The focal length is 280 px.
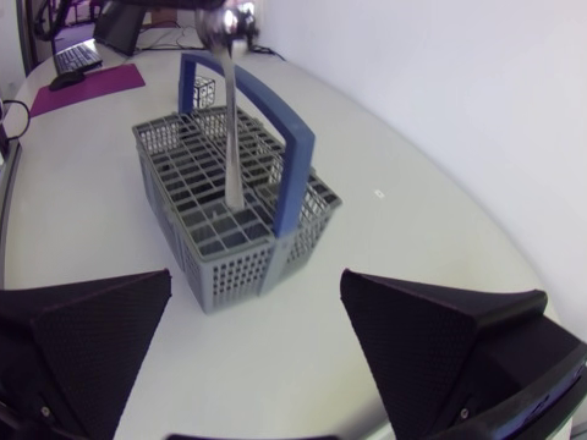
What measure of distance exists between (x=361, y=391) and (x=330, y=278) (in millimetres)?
150

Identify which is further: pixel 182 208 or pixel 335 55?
pixel 335 55

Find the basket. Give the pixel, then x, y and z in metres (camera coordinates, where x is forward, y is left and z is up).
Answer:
(234, 243), at (0.214, 0.046, -0.019)

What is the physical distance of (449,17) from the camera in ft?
1.463

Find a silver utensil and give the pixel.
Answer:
[231,122]

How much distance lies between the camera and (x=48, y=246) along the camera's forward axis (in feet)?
0.872

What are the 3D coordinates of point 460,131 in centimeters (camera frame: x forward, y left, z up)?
(56.1, -41.0, 20.4)

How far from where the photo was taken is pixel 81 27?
2.901 meters

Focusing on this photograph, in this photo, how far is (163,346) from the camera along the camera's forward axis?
0.797 feet

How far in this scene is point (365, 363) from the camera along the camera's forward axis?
0.923ft

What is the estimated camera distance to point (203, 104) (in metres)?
0.559

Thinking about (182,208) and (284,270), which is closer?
(182,208)

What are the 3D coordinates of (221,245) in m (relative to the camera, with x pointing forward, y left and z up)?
(0.205, 0.054, -0.019)

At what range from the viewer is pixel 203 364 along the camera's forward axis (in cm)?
24.3

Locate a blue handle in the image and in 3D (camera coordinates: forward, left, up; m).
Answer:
[295,159], at (0.172, -0.002, 0.038)

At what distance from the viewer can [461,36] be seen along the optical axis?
1.471 ft

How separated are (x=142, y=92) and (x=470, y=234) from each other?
0.828 metres

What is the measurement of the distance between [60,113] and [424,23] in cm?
93.2

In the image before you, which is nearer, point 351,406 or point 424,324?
point 424,324

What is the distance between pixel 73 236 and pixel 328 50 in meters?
0.863
